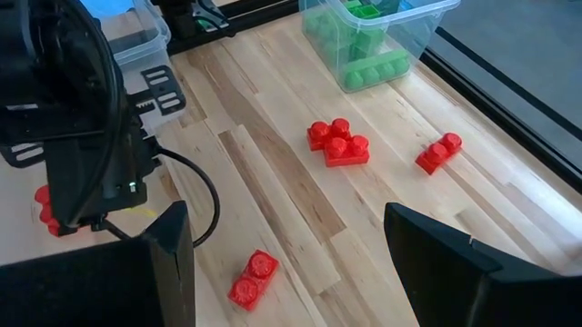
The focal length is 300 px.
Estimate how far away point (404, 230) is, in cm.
9.2
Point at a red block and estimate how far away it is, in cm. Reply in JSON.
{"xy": [254, 277], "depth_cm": 33.4}
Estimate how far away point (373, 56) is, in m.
0.464
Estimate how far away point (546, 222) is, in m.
0.399
